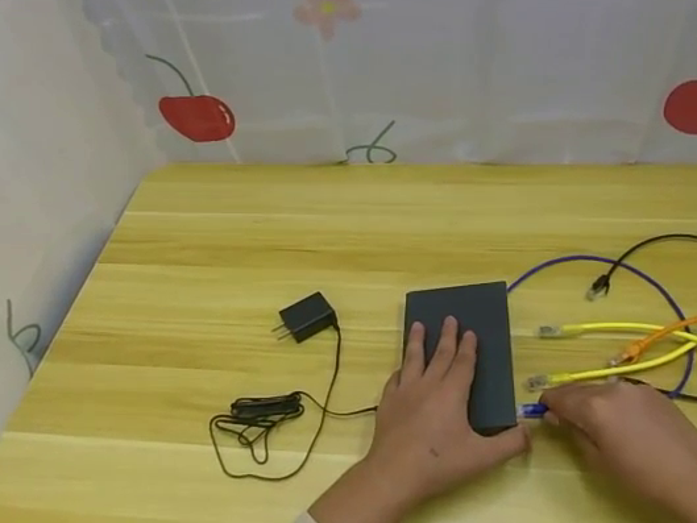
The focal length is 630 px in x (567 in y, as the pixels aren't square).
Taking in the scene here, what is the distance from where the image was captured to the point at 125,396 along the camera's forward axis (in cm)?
64.0

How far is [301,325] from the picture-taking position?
65.5 cm

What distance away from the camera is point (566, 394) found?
1.617 ft

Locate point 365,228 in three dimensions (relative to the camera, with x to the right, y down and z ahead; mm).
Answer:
(21, -44, 739)

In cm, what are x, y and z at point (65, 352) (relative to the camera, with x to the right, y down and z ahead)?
(-29.4, 10.3, 68.3)

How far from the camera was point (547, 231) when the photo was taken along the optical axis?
0.697m

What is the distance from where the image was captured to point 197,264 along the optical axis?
0.738 m

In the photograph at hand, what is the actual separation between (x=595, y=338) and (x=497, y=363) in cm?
11.2

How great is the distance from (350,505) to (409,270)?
0.958 ft

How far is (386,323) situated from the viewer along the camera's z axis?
651 mm

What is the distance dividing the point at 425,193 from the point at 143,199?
1.194 ft

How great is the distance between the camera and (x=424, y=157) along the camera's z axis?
79.7 centimetres

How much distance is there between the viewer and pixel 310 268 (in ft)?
2.332

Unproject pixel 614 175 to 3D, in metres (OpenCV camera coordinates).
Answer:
(0.323, -0.116, 0.738)

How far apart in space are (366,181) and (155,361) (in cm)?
34.1

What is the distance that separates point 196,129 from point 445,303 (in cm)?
41.5

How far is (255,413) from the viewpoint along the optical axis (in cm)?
60.5
